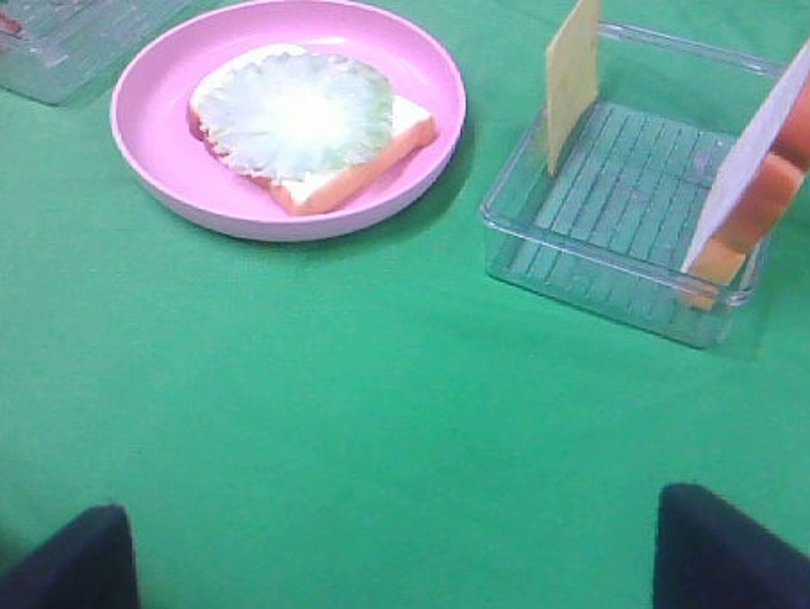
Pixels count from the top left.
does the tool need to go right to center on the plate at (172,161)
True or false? false
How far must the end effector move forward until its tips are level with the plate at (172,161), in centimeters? 41.8 cm
